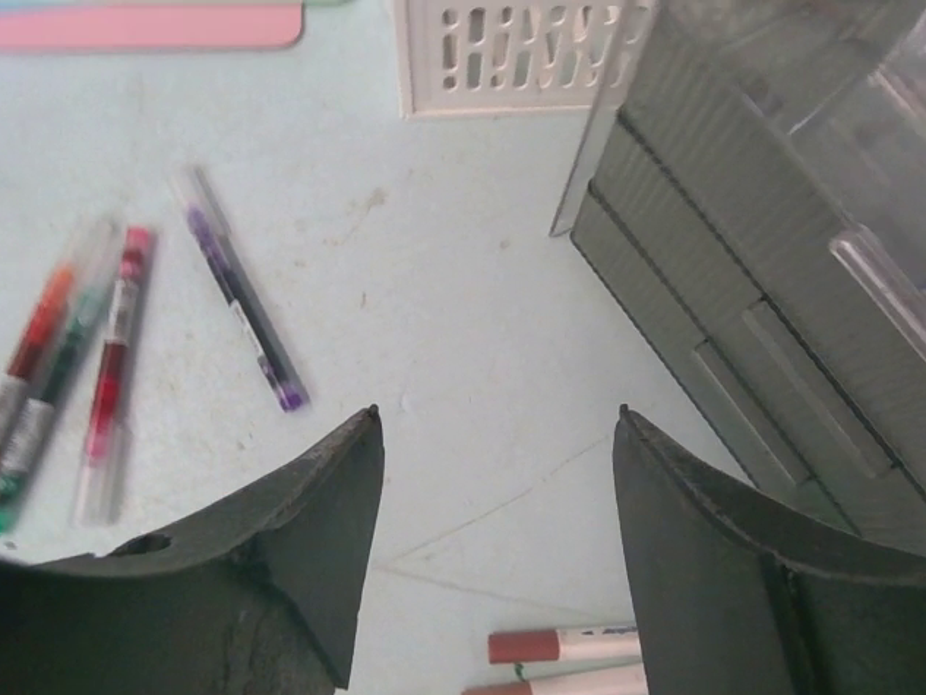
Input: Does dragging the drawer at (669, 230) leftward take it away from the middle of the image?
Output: no
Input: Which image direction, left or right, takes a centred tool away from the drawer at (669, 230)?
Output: left
